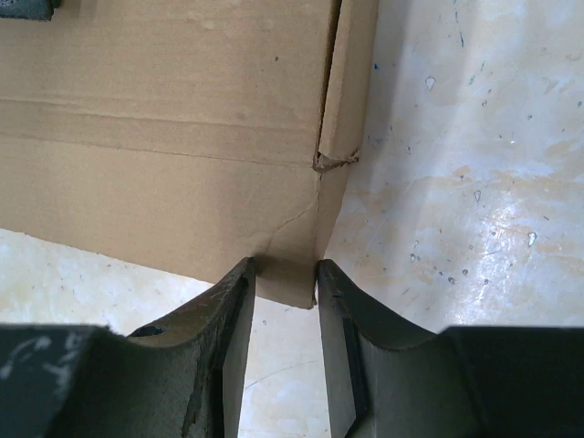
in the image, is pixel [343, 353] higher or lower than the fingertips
Lower.
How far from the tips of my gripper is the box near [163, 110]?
About 8.1 centimetres.
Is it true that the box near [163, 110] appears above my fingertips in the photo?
Yes.
